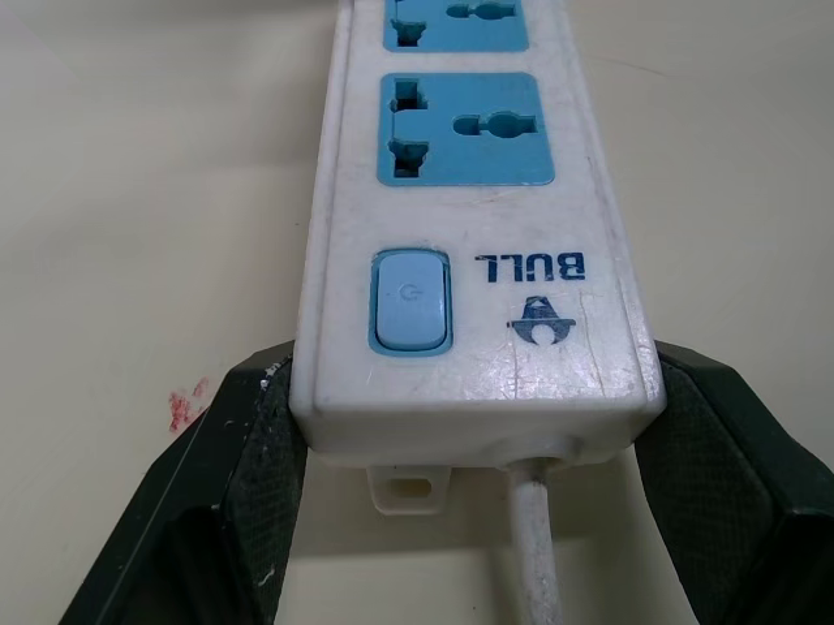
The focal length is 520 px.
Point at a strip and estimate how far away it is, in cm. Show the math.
Location: (469, 259)
Edge pixels: (303, 282), (646, 324)
Size in pixels = √((646 − 303)² + (324 − 282)²) = 346 px
Real size ≈ 5.6 cm
Distance = focal length × real size / size in pixels = 520 × 5.6 / 346 = 8.4 cm
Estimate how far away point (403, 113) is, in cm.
10.6
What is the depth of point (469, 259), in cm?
8.7
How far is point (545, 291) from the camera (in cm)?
8.3
